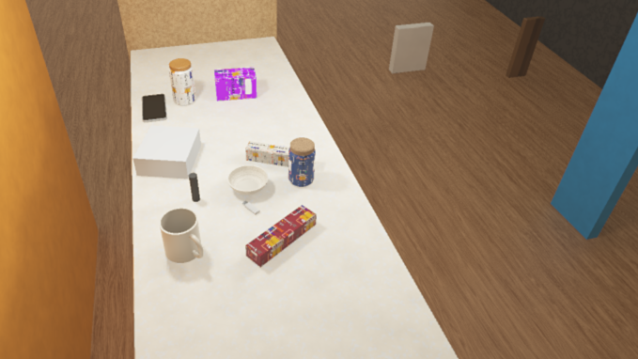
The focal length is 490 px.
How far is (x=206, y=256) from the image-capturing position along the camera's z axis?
1.084 metres

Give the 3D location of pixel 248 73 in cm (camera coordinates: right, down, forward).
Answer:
(-23.0, -34.2, 156.8)

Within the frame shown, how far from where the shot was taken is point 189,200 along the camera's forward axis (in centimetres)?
121.7

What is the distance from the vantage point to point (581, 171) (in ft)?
8.112

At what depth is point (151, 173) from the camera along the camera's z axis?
127.1cm

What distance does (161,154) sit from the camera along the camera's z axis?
1.257 meters

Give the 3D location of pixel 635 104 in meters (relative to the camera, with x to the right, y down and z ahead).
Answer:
(1.308, -0.312, 2.131)

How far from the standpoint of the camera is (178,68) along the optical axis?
1.466m

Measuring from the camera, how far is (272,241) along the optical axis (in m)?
1.079

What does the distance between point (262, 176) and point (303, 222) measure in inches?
8.29

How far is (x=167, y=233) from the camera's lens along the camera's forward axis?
3.308ft

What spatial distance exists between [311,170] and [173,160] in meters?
0.356

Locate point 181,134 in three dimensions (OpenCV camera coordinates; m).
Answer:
(-0.380, -0.123, 1.329)

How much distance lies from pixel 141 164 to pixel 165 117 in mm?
276

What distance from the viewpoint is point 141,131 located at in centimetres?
143.6

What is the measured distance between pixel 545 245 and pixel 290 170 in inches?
67.70

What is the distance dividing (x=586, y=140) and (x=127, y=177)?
7.730 feet

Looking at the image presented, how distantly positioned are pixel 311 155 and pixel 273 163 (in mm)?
160
